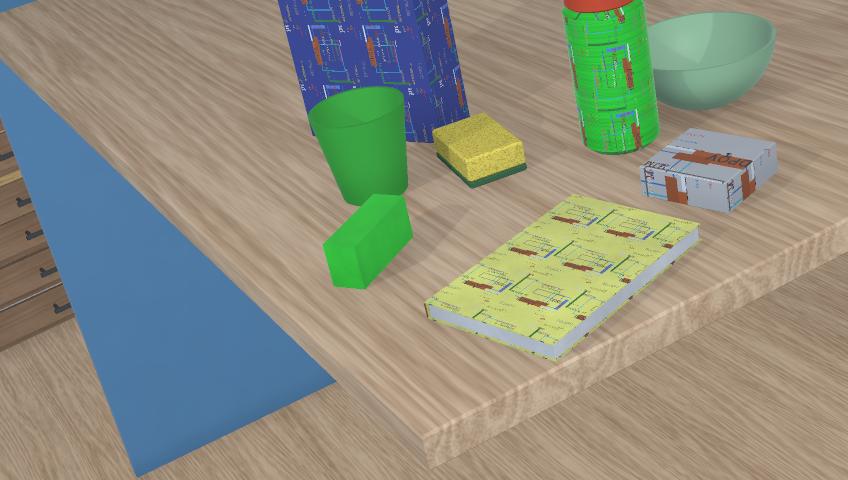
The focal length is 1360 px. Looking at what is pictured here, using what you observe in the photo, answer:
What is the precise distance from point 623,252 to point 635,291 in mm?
39

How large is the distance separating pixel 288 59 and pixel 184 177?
0.969 ft

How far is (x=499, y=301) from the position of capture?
100.2 cm

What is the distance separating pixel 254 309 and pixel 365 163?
1261 millimetres

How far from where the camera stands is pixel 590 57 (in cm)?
116.1

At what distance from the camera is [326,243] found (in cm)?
108.3

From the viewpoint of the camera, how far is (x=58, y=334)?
292.2cm

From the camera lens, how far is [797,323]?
242.2 cm

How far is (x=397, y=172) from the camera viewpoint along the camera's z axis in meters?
1.208

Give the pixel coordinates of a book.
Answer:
[563, 275]

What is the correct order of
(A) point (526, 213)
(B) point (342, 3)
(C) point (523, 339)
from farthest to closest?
(B) point (342, 3) → (A) point (526, 213) → (C) point (523, 339)

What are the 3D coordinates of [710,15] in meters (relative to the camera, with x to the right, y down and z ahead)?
(0.276, -0.216, 1.306)

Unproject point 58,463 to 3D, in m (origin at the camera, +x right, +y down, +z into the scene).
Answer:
(-0.672, 0.411, 2.495)

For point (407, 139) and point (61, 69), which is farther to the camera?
point (61, 69)

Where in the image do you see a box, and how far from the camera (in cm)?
[709,169], 108.9 cm

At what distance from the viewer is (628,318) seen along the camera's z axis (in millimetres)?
976

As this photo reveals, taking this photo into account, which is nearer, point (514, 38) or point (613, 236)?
point (613, 236)

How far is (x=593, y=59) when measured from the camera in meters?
1.161

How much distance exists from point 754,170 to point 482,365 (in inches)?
11.76
